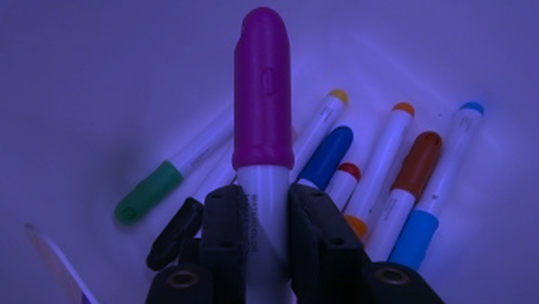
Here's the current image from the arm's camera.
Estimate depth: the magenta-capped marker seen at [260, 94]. 4.2 inches.
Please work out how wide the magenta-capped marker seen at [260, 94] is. 0.6 inches.
